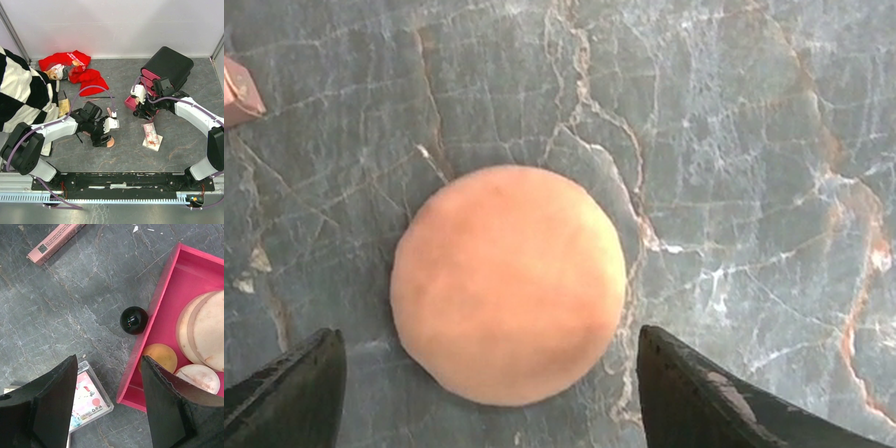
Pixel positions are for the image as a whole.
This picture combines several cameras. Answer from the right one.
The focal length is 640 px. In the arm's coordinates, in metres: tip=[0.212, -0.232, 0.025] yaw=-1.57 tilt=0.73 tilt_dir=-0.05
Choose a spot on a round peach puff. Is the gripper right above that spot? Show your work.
Round peach puff: at (509, 282)
Spot straight below the gripper: (489, 337)
Gap right in the image ~ 0.005 m
Gap up in the image ~ 0.013 m
Image right, in the arm's axes = (cos(yaw), sin(yaw)) = (cos(-1.57), sin(-1.57)) = (0.001, -1.000)
Image up, in the arm's axes = (-sin(yaw), cos(yaw)) = (1.000, 0.001)
Move = gap right * image right + gap up * image up = 0.005 * (0.001, -1.000) + 0.013 * (1.000, 0.001) = (0.013, -0.005) m
New position = tip + move = (0.212, -0.232) + (0.013, -0.005) = (0.225, -0.237) m
Length of the move = sqrt(0.013**2 + (-0.005)**2) = 0.014 m
Lined up (within 0.02 m)? 0.014 < 0.02, so yes
